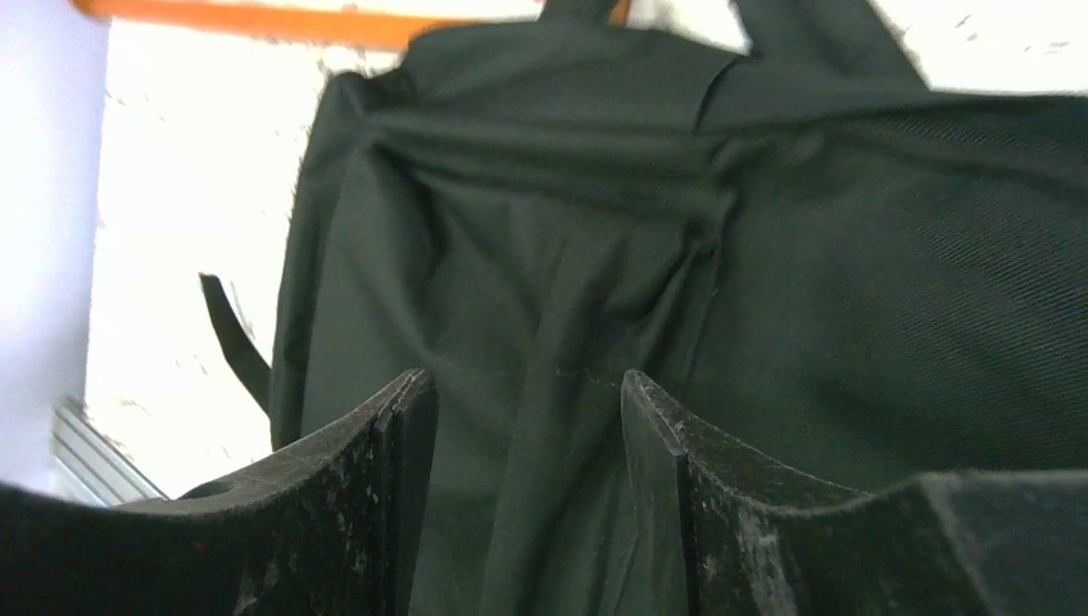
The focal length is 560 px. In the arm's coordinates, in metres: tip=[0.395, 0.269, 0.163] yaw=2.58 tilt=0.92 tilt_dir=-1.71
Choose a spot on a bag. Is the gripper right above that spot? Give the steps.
Bag: at (841, 244)
Where the gripper would land: (613, 353)
Gap right in the image ≈ 0.074 m
Gap up in the image ≈ 0.037 m
Image right, in the arm's axes = (cos(yaw), sin(yaw)) = (cos(2.58), sin(2.58)) = (-0.846, 0.533)
Image up, in the arm's axes = (-sin(yaw), cos(yaw)) = (-0.533, -0.846)
Move = gap right × image right + gap up × image up = 0.074 × (-0.846, 0.533) + 0.037 × (-0.533, -0.846) = (-0.082, 0.008) m
New position = tip + move = (0.395, 0.269) + (-0.082, 0.008) = (0.313, 0.277) m
Length of the move = √((-0.082)² + 0.008²) = 0.082 m
Lined up (within 0.02 m)? 0.082 ≥ 0.02, so no
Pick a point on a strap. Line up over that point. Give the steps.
Strap: at (246, 365)
Where the gripper would land: (613, 353)
Gap right in the image ≈ -0.350 m
Gap up in the image ≈ -0.039 m
Image right, in the arm's axes = (cos(yaw), sin(yaw)) = (cos(2.58), sin(2.58)) = (-0.846, 0.533)
Image up, in the arm's axes = (-sin(yaw), cos(yaw)) = (-0.533, -0.846)
Move = gap right × image right + gap up × image up = -0.350 × (-0.846, 0.533) + (-0.039) × (-0.533, -0.846) = (0.317, -0.154) m
New position = tip + move = (0.395, 0.269) + (0.317, -0.154) = (0.712, 0.115) m
Length of the move = √(0.317² + (-0.154)²) = 0.352 m
Lined up already (within 0.02 m)? 0.352 ≥ 0.02, so no
